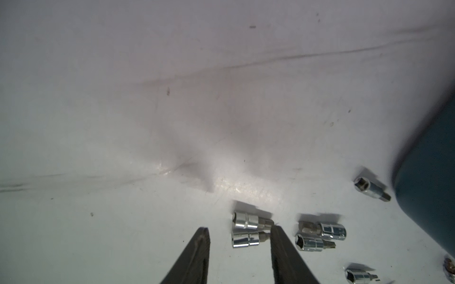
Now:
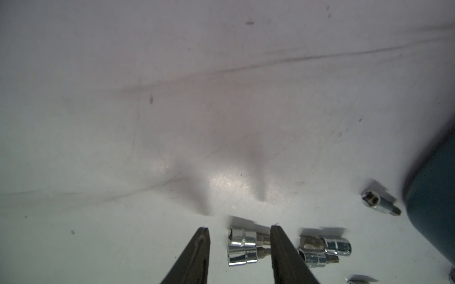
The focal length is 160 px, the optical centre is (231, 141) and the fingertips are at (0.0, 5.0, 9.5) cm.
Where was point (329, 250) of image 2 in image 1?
[325, 235]
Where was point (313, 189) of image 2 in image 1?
[309, 176]
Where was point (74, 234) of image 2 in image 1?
[93, 216]
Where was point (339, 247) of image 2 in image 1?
[335, 231]
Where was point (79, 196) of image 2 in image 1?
[99, 179]
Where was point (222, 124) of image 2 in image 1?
[228, 114]
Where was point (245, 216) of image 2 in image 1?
[247, 201]
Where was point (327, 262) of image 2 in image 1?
[324, 247]
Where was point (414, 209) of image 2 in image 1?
[402, 195]
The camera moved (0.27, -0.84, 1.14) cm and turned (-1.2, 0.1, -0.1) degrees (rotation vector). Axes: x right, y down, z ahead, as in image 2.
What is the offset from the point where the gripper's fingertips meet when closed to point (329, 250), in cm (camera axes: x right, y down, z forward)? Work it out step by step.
Match in image 1: (325, 235)
Lens distortion: small
Corrected for the turn = (325, 235) rotated by (1.2, -0.1, 0.1) degrees = (323, 231)
Disparity in y = 231 - 250 = -19 px
Pixels from centre = 231 - 141 = 90 px
Depth = (focal length * move down - pixels from centre * move ahead) / disparity = (160 * (-0.84) - 90 * 1.14) / (-19) = (-134.4 - 102.6) / (-19) = -237 / (-19) = 12.5 cm
Right of the camera ≈ 7.7 cm
Down from the camera ≈ 8.1 cm
From the fingertips = (right, down, depth) - fingertips = (7.7, 8.1, 12.5) - (0.0, 5.0, 9.5) = (7.7, 3.1, 3.0) cm
Between the fingers? no
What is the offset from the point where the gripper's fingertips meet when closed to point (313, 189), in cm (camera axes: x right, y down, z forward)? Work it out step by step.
Match in image 1: (309, 176)
Lens distortion: small
Corrected for the turn = (309, 176) rotated by (1.2, -0.1, 0.1) degrees = (308, 173)
Disparity in y = 173 - 189 = -16 px
Pixels from centre = 173 - 141 = 32 px
Depth = (focal length * move down - pixels from centre * move ahead) / disparity = (160 * (-0.84) - 32 * 1.14) / (-16) = (-134.4 - 36.48) / (-16) = -170.88 / (-16) = 10.7 cm
Right of the camera ≈ 5.6 cm
Down from the camera ≈ 3.0 cm
From the fingertips = (right, down, depth) - fingertips = (5.6, 3.0, 10.7) - (0.0, 5.0, 9.5) = (5.6, -2.0, 1.2) cm
Between the fingers? no
